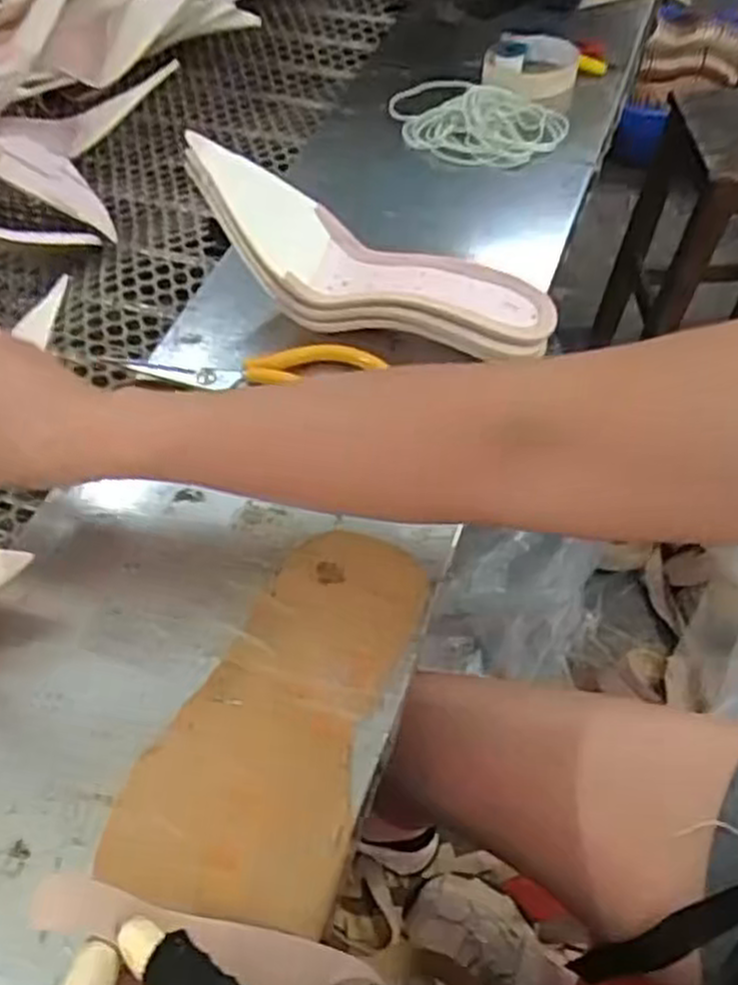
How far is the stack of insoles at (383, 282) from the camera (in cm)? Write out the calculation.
Edges: (186, 169), (553, 334)
True size ≈ 26.2 cm
Apparent size = √((553 − 186)² + (334 − 169)²) = 402 px
Focal length ≈ 780 px
Depth = focal length × true size ÷ apparent size = 780 × 26.2 ÷ 402 = 50.8 cm
